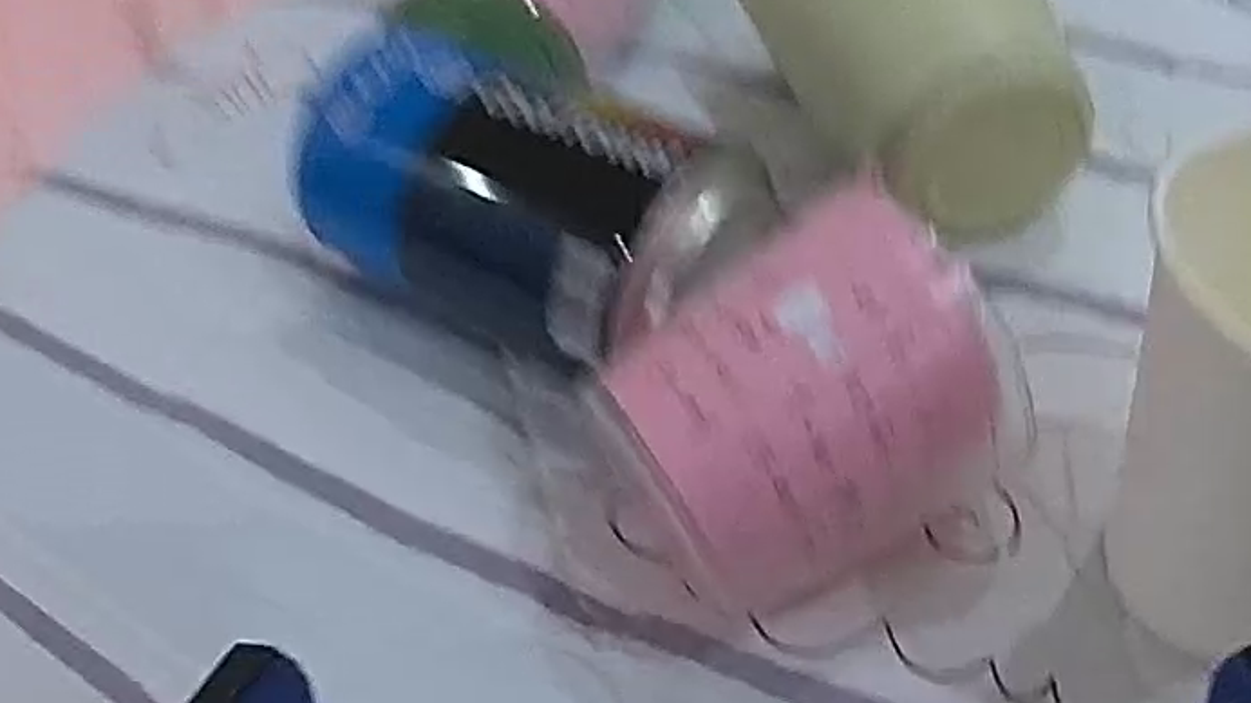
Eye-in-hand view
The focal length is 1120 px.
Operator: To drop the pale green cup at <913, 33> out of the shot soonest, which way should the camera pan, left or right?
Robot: left
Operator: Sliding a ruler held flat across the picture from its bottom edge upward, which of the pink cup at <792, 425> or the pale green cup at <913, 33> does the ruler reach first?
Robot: the pink cup
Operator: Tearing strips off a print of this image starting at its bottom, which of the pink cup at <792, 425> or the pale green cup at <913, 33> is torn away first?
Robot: the pink cup
